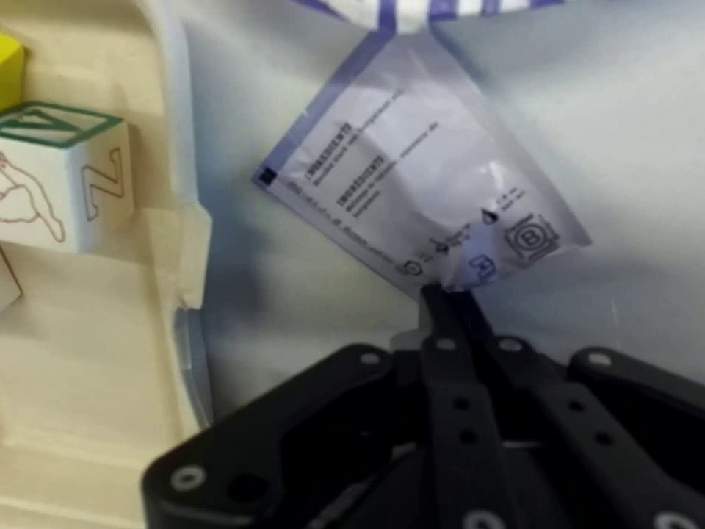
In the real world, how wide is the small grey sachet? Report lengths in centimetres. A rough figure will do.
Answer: ~8 centimeters
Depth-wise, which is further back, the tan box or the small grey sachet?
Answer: the tan box
